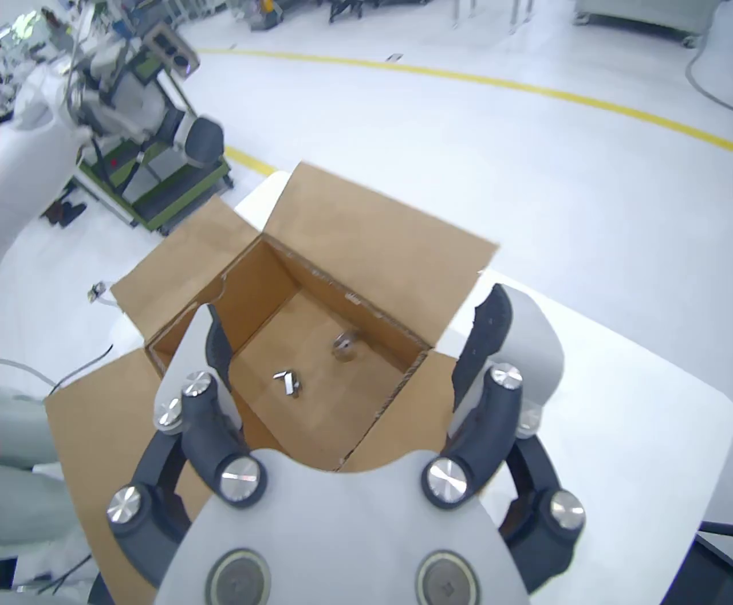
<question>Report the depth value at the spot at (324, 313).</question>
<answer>0.501 m</answer>
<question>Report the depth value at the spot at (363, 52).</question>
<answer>2.392 m</answer>
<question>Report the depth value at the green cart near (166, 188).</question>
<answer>1.625 m</answer>
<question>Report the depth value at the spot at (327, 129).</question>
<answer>1.854 m</answer>
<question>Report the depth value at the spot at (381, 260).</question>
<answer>0.314 m</answer>
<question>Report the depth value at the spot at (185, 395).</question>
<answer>0.076 m</answer>
